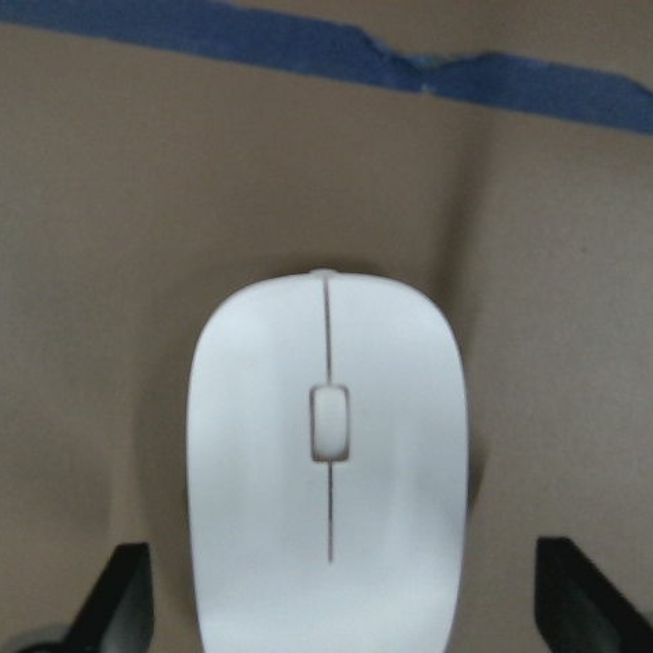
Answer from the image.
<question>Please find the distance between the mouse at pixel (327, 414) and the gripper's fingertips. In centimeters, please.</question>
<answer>approximately 5.4cm</answer>
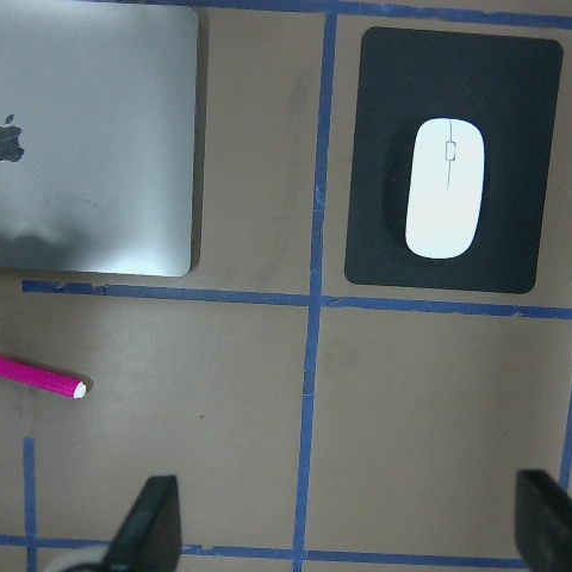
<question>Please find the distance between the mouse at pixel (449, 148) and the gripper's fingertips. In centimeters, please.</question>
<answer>approximately 34.3cm</answer>
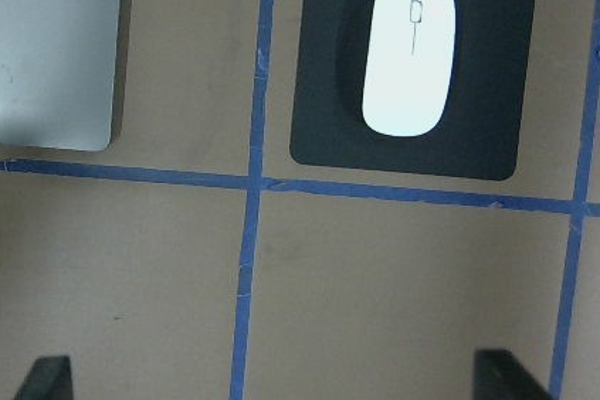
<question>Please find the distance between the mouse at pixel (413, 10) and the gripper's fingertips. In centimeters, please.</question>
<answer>approximately 34.4cm</answer>
